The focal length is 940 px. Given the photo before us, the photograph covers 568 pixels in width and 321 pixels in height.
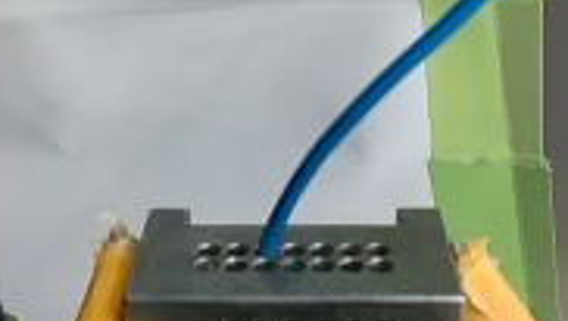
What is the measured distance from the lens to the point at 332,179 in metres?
0.37

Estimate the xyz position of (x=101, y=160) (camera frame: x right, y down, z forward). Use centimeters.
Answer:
(-8.3, 0.0, 42.7)

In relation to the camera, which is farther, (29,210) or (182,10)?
(29,210)

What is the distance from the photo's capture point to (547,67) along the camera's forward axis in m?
0.32

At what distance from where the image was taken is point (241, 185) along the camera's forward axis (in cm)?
39.7

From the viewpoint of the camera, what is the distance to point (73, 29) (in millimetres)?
390

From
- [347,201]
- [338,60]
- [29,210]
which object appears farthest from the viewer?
[29,210]

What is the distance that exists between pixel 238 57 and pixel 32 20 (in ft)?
0.33

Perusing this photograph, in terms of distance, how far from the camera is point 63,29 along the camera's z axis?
39.2cm

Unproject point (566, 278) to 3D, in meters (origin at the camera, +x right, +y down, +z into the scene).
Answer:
(0.110, 0.046, 0.367)

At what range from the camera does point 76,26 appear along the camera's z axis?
38.8 cm

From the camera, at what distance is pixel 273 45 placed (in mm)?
348

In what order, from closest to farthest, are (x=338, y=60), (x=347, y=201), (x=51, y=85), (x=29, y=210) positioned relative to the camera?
(x=338, y=60) < (x=347, y=201) < (x=51, y=85) < (x=29, y=210)

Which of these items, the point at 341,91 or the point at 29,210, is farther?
the point at 29,210

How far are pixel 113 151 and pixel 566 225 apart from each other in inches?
7.71

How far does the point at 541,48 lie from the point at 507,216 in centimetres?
7.4

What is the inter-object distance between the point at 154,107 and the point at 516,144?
0.15 meters

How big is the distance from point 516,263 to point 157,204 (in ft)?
0.53

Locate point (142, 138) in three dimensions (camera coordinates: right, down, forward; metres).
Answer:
(-0.062, -0.010, 0.407)

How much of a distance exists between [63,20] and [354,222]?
14.7cm

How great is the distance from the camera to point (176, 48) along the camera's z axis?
14.55 inches

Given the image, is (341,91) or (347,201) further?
(347,201)

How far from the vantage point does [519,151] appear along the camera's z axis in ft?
1.11
